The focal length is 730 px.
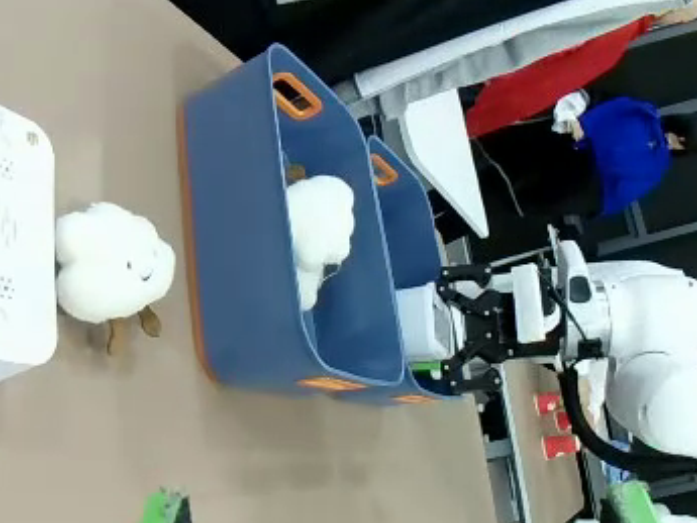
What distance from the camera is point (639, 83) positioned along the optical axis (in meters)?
5.051

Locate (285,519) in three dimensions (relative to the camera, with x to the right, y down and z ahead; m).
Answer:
(-0.055, 0.215, 0.585)

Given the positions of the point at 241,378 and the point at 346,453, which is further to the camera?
the point at 346,453

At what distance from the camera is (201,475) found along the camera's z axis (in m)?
0.502

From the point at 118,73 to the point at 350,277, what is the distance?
298mm

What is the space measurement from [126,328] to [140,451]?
8.3 centimetres

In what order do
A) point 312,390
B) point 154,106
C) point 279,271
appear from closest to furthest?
1. point 279,271
2. point 154,106
3. point 312,390

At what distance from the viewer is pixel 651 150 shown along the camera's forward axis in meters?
3.255

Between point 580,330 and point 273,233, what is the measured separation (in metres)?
0.363

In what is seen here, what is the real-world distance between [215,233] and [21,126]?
0.212 metres

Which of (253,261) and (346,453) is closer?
(253,261)

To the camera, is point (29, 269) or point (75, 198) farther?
point (75, 198)

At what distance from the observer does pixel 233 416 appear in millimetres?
560

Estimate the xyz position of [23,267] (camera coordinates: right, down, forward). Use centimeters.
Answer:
(-16.3, 0.1, 34.2)

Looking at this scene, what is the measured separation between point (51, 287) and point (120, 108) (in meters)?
0.216

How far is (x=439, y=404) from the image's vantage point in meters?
1.032

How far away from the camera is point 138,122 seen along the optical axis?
1.792ft

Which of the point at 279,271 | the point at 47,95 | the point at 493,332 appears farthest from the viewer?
the point at 493,332

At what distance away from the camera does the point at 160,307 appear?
515 mm

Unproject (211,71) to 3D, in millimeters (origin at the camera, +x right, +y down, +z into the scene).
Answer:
(-132, -181, 677)

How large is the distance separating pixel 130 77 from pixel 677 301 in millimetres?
574

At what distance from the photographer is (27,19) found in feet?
1.476

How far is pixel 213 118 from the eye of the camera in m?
0.586
